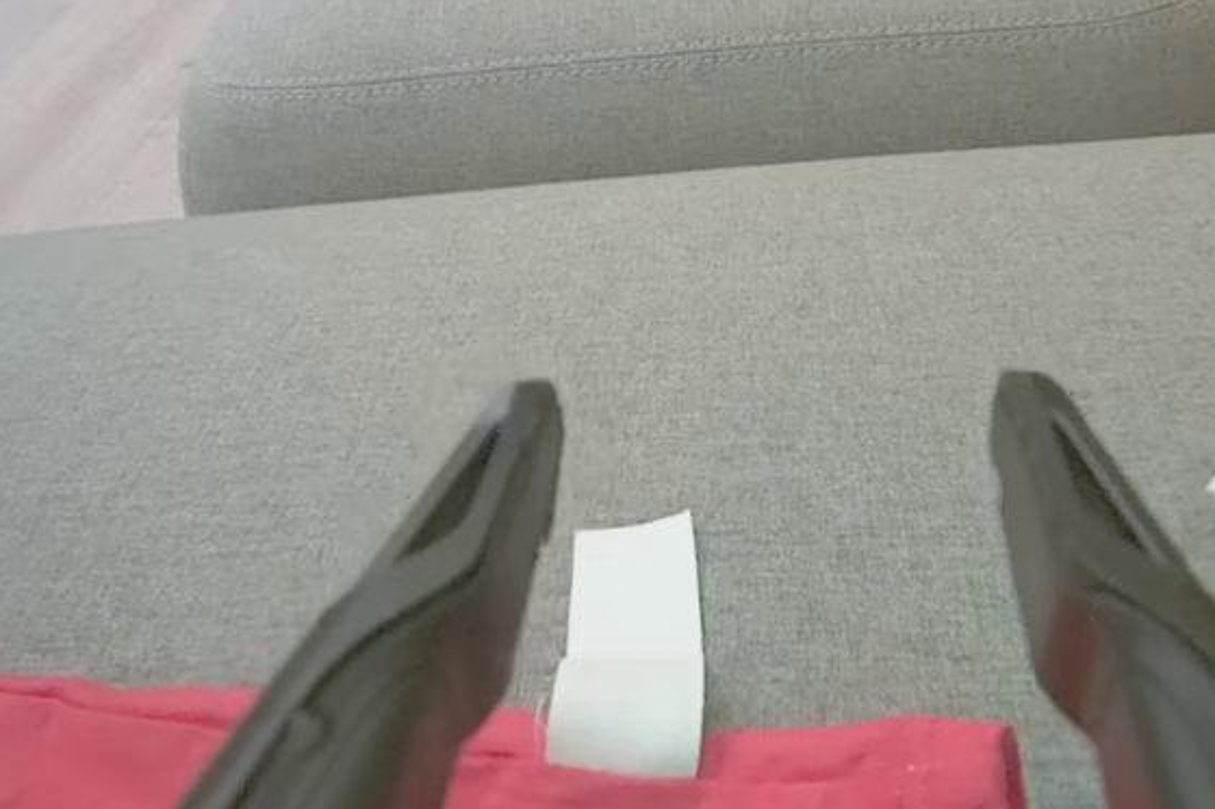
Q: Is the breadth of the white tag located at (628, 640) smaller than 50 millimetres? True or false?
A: true
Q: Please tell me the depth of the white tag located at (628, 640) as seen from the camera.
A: about 202 millimetres
